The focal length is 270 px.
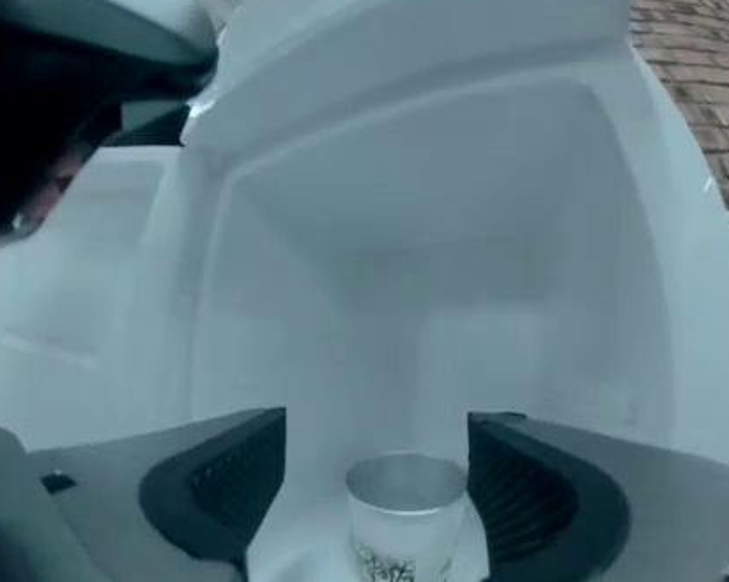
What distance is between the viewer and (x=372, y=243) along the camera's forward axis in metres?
0.280

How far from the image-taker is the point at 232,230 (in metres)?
0.192

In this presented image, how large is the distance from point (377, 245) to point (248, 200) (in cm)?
13.7

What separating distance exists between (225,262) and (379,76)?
16.7 cm

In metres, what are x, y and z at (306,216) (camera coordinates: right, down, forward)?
(-0.055, -0.070, 0.245)

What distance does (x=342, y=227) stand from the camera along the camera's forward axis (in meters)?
0.257

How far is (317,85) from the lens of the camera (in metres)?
0.150

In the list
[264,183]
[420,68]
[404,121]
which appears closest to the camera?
[420,68]

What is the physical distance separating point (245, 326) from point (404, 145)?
0.587 feet

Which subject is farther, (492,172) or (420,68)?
(492,172)

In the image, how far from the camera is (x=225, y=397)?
0.174 metres

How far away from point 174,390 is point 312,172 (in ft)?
0.616

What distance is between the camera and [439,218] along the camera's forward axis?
23.6 centimetres

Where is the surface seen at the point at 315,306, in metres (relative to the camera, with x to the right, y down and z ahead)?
(-0.047, 0.016, 0.257)

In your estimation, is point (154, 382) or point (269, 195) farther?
point (269, 195)

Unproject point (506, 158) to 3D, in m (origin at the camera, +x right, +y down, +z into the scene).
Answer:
(0.104, -0.097, 0.168)

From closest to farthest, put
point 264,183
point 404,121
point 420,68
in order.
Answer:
1. point 420,68
2. point 404,121
3. point 264,183

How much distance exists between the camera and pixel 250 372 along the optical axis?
193 millimetres

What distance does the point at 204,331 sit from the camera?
0.170 meters

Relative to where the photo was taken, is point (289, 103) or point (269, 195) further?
point (269, 195)

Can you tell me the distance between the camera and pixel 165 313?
0.510 feet

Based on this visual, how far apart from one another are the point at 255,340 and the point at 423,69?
0.734ft

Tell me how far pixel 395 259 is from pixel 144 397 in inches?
10.23
